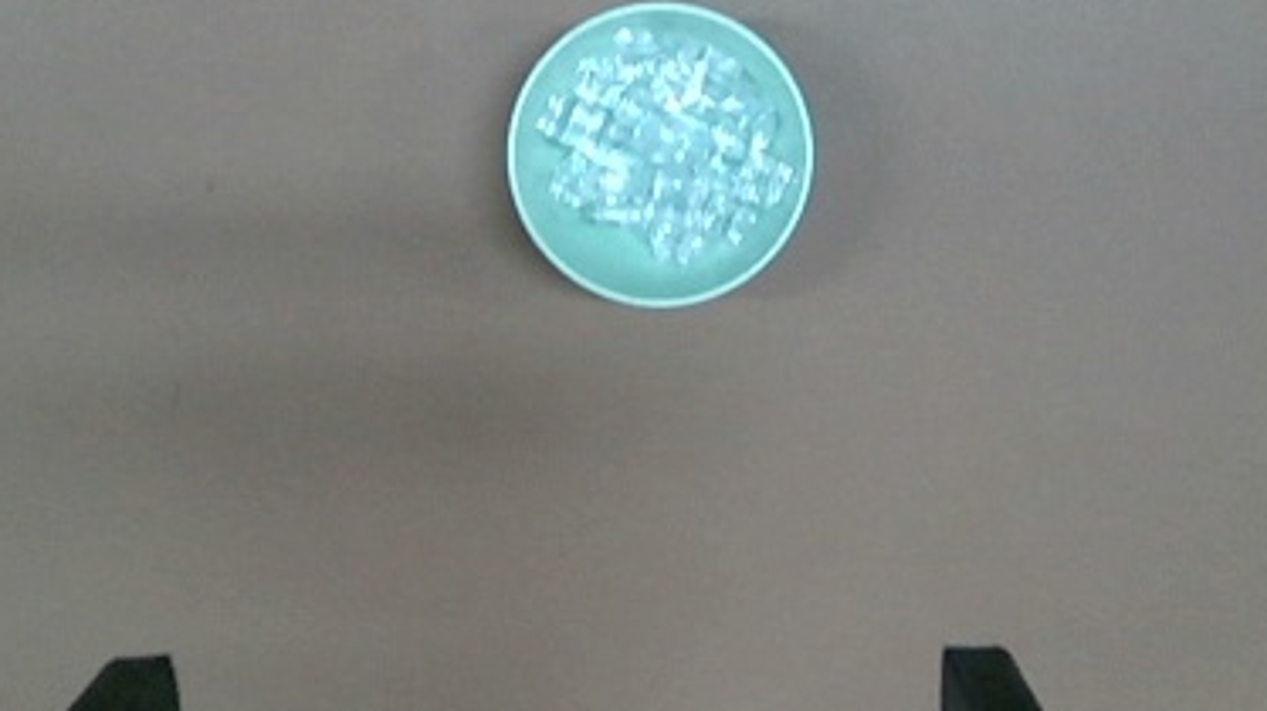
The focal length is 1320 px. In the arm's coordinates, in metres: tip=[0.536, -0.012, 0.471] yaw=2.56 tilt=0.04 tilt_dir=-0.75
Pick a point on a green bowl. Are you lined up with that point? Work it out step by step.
Green bowl: at (614, 262)
Going straight down, the gripper lands at: (651, 220)
Error right in the picture ≈ -0.018 m
Error up in the picture ≈ -0.019 m
Picture right, in the arm's axes = (cos(yaw), sin(yaw)) = (cos(2.56), sin(2.56)) = (-0.836, 0.549)
Picture up, in the arm's axes = (-sin(yaw), cos(yaw)) = (-0.549, -0.836)
Move = error right × picture right + error up × picture up = -0.018 × (-0.836, 0.549) + (-0.019) × (-0.549, -0.836) = (0.025, 0.006) m
Goal = tip + move = (0.536, -0.012) + (0.025, 0.006) = (0.561, -0.006) m
Distance to move = √(0.025² + 0.006²) = 0.026 m
Lined up (within 0.02 m)? 0.026 ≥ 0.02, so no
